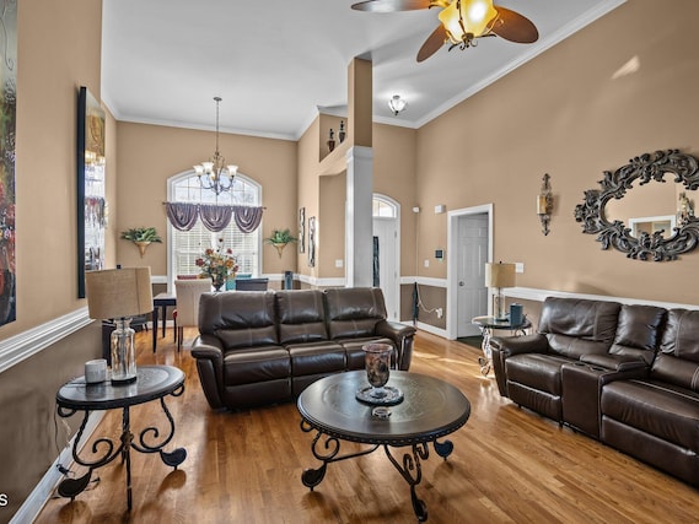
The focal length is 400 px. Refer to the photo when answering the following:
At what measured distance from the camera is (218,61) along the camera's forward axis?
5.35m

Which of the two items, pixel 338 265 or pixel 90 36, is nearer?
pixel 90 36

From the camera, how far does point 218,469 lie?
2674 millimetres

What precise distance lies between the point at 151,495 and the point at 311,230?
5.48 meters

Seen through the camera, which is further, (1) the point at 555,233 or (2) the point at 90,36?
(1) the point at 555,233

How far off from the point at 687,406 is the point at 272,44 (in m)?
5.23

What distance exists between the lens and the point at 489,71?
5525 mm

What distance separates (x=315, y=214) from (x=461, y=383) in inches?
158

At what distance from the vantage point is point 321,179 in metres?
7.03

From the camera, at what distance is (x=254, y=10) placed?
4223mm

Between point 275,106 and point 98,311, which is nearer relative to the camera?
point 98,311

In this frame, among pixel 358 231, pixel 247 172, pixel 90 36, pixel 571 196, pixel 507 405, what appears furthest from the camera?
pixel 247 172

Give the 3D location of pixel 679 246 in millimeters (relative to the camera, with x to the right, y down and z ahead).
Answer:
(2826, -136, 3385)

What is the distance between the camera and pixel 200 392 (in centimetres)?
416

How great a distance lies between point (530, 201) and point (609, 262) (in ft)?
4.35

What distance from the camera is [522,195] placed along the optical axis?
5142 mm

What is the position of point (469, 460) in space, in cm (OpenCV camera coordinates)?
(83, 136, 275)

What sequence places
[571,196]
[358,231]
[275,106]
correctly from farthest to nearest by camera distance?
[275,106]
[358,231]
[571,196]

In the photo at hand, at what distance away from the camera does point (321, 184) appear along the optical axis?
7.04 metres

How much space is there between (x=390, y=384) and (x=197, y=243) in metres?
6.30

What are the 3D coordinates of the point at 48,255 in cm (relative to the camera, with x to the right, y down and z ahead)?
(-173, -4, 238)

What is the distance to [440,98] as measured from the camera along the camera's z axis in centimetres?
650

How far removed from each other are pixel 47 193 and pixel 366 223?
11.6ft
